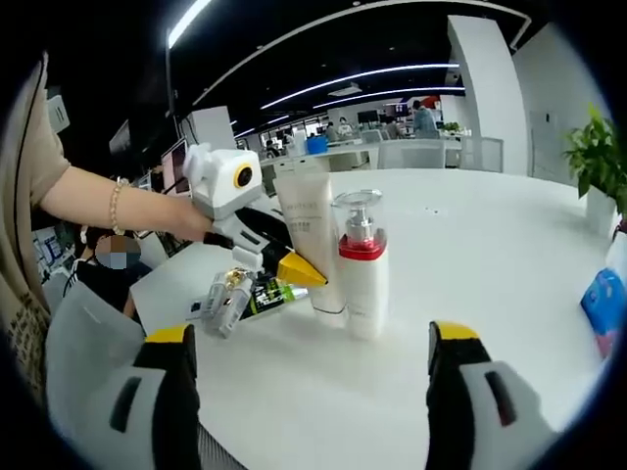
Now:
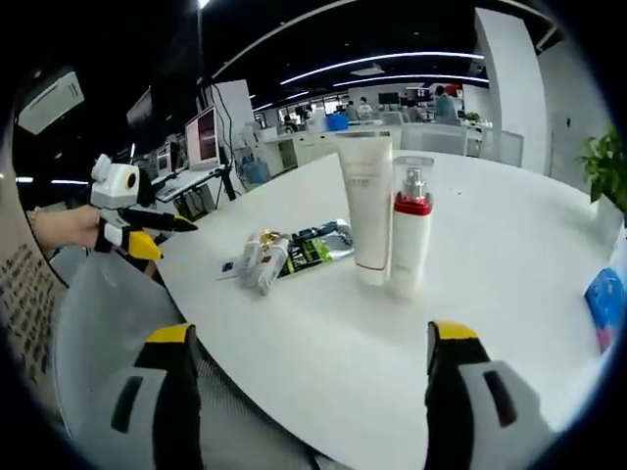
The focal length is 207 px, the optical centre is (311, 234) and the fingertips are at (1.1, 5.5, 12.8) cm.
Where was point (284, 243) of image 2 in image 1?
[247, 283]
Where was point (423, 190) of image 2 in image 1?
[372, 229]
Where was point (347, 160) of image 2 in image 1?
[287, 202]
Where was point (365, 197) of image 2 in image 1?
[309, 241]
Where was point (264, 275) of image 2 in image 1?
[224, 318]
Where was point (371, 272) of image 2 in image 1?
[329, 316]
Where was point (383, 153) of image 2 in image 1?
[322, 192]
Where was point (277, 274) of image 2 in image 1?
[239, 317]
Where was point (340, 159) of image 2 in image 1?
[280, 202]
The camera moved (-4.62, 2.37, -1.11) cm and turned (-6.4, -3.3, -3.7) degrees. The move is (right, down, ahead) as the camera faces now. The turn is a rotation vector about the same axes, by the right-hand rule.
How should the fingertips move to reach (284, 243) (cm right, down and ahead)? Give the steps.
In image 1: (247, 283)
Lens distortion: too large to triangulate
Estimated depth ≈ 35.9 cm
Right of the camera = (x - centre x) × depth / focal length = (284 - 311) × 35.9 / 207 = -4.7 cm
Down from the camera = (y - centre y) × depth / focal length = (243 - 234) × 35.9 / 207 = 1.6 cm
From the fingertips = (right, down, depth) - fingertips = (-4.7, 1.6, 35.9) - (1.1, 5.5, 12.8) = (-5.8, -3.9, 23.1) cm
Is that point where the fingertips would close? no
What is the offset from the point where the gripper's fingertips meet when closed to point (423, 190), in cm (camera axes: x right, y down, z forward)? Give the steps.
In image 1: (372, 229)
Lens distortion: too large to triangulate
Estimated depth ≈ 16.8 cm
Right of the camera ≈ 10.4 cm
Down from the camera ≈ -4.1 cm
From the fingertips = (right, down, depth) - fingertips = (10.4, -4.1, 16.8) - (1.1, 5.5, 12.8) = (9.3, -9.6, 4.0) cm
Is that point where the fingertips would close? no
